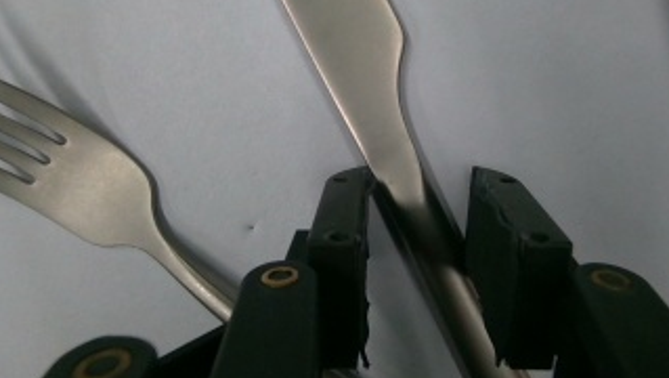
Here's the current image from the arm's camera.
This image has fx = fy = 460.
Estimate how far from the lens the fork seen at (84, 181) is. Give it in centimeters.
Looks like 10.9 cm.
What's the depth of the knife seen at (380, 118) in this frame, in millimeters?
The knife seen at (380, 118) sits about 92 mm away.
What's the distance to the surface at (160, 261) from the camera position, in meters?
It's about 0.112 m away.
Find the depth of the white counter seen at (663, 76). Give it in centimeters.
It's 9.6 cm away.
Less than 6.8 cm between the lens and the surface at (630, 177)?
nope
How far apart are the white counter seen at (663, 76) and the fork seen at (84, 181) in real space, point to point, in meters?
Roughly 0.134 m.
